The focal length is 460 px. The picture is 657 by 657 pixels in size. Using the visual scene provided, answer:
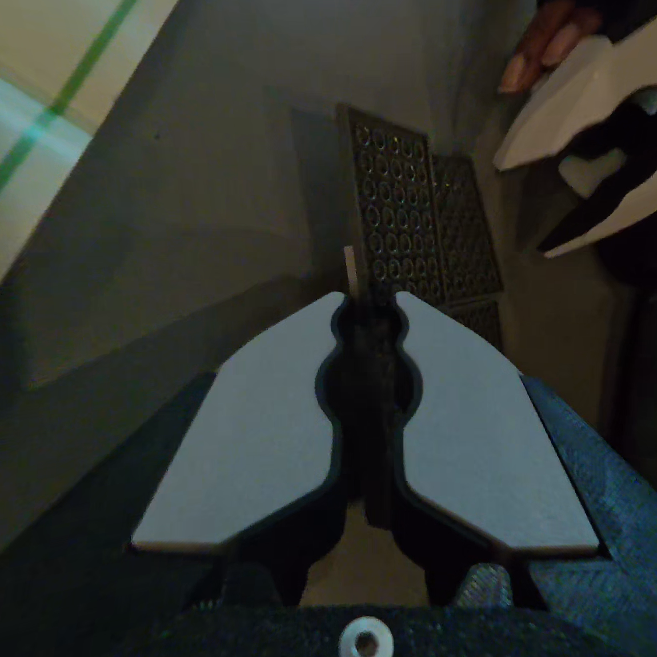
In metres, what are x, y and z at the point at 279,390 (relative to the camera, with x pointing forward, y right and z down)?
(0.091, -0.009, 0.012)

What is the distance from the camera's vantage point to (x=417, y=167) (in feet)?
0.532

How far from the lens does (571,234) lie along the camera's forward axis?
20.8 cm

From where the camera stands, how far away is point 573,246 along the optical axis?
0.687 feet

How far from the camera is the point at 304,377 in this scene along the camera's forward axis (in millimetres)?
94

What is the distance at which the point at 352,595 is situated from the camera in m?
0.154

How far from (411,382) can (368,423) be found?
52 mm

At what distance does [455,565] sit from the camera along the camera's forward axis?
0.220 ft

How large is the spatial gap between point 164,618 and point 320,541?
0.025m

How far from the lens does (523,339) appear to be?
0.229 meters

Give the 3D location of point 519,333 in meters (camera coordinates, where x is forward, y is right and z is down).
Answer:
(0.227, 0.099, 0.003)

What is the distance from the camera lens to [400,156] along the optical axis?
0.513 feet

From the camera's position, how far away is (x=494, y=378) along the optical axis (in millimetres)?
91

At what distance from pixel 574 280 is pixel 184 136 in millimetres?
236

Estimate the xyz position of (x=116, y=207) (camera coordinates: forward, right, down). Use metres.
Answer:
(0.120, -0.052, -0.030)

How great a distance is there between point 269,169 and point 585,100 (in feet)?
0.400

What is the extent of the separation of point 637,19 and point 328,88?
11.2 cm
